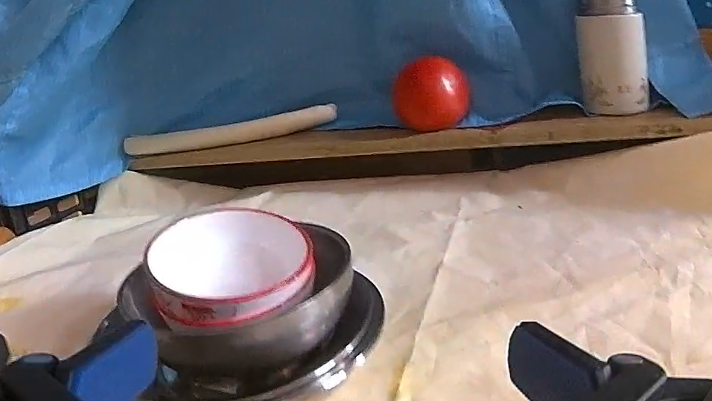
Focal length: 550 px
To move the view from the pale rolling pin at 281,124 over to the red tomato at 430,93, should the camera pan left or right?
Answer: right
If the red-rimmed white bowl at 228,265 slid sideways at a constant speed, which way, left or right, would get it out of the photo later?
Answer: right
